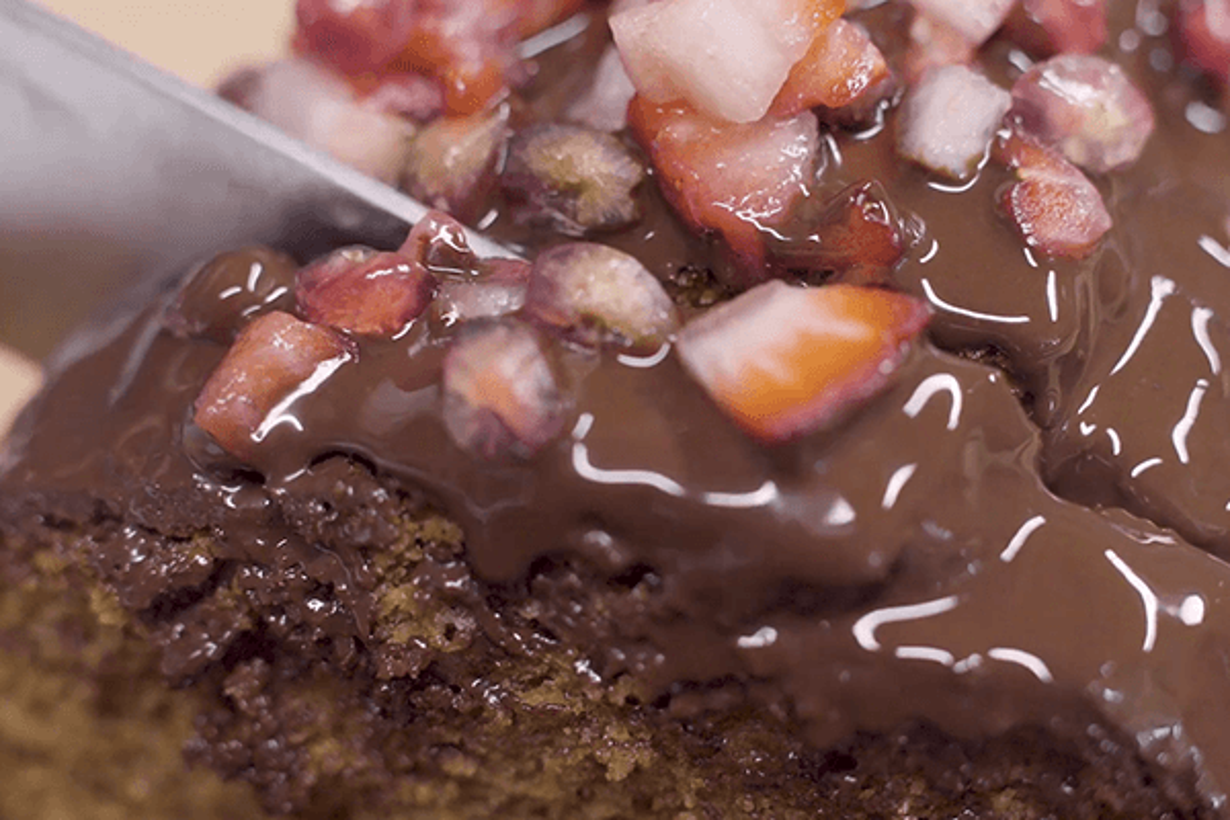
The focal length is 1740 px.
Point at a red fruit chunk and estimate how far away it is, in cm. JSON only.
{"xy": [800, 353], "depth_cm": 11.6}
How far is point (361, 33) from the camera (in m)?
0.147
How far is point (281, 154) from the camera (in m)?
0.138
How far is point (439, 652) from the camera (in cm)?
12.9
